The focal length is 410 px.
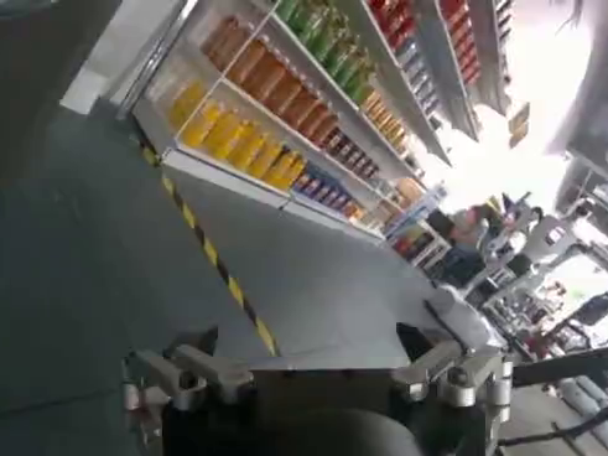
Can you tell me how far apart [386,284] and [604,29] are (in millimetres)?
3855

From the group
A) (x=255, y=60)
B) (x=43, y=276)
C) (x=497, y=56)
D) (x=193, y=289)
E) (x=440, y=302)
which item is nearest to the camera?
(x=43, y=276)

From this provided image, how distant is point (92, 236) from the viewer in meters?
1.030

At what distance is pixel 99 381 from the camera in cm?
73.0

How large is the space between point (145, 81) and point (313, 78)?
0.831 metres

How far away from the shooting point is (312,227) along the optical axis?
2922 millimetres

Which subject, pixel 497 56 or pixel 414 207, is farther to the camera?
pixel 414 207

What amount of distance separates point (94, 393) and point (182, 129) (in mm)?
1256

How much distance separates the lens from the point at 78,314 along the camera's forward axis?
81.0 centimetres

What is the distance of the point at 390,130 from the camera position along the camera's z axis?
287.9cm

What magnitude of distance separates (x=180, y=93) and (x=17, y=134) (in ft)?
3.605

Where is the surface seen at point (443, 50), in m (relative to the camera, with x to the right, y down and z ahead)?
(0.803, -1.020, 2.387)

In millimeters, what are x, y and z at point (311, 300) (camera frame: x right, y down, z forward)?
(32, 322, 1824)

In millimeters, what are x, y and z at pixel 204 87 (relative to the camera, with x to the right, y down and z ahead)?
(-426, -602, 1756)

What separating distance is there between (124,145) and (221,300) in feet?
2.633

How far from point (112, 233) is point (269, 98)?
3.615 feet

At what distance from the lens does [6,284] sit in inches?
29.08

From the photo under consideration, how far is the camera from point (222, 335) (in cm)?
112.3

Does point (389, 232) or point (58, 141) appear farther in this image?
point (389, 232)

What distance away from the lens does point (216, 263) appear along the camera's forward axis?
142.5cm

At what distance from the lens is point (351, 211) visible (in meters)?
3.478

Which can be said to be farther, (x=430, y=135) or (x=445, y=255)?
(x=445, y=255)

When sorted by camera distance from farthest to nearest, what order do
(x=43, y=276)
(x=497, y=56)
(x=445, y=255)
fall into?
(x=445, y=255), (x=497, y=56), (x=43, y=276)
